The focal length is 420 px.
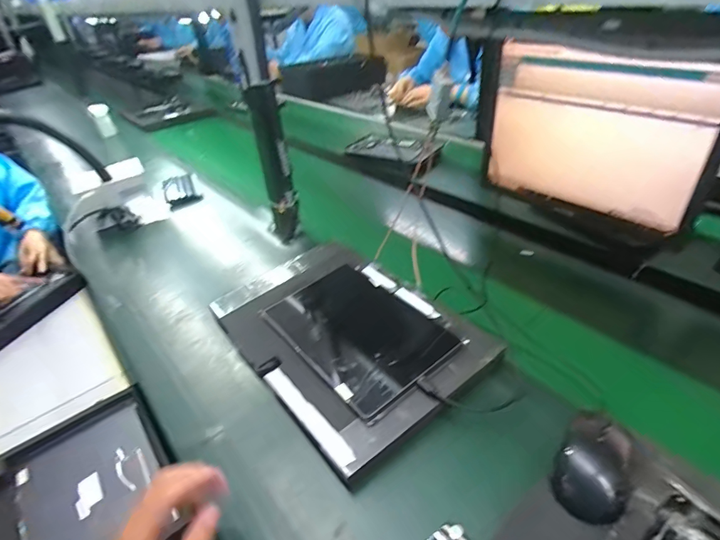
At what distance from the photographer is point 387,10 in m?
0.476

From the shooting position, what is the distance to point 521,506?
1.299 ft

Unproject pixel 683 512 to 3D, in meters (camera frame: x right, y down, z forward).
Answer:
(0.288, 0.215, 0.374)

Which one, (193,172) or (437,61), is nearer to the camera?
(193,172)

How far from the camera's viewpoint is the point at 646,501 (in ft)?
1.249

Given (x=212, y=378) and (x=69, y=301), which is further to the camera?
(x=69, y=301)

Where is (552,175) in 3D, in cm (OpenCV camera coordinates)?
(34.6, -16.9, 75.7)

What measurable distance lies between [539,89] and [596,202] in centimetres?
20.9

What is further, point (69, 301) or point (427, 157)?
point (427, 157)

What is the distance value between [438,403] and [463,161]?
32.69 inches

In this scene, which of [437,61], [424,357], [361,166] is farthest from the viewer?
[437,61]

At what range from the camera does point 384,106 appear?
158.8 centimetres

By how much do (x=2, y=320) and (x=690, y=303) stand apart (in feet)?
4.098

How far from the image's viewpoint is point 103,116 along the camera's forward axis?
1308 millimetres

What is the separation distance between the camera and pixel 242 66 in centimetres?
69.9

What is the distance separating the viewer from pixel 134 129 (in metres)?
1.473

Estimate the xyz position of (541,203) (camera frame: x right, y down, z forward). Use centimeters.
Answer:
(33.8, -12.4, 78.3)

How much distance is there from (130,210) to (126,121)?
669 mm

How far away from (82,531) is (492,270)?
743mm

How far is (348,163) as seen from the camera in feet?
3.934

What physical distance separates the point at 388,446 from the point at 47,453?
52.2 cm

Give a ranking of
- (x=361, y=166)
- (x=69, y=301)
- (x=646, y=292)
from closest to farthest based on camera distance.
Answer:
1. (x=646, y=292)
2. (x=69, y=301)
3. (x=361, y=166)

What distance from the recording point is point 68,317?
35.75 inches
